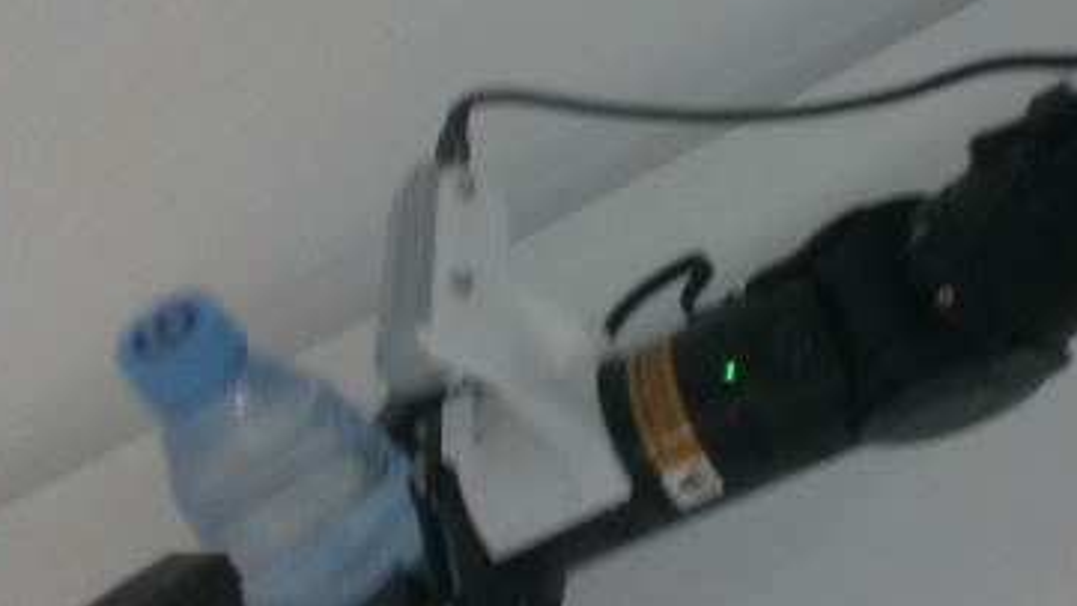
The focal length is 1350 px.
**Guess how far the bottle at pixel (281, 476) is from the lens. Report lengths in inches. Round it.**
15 in, roughly.

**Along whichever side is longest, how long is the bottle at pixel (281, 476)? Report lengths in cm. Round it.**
My estimate is 10 cm.

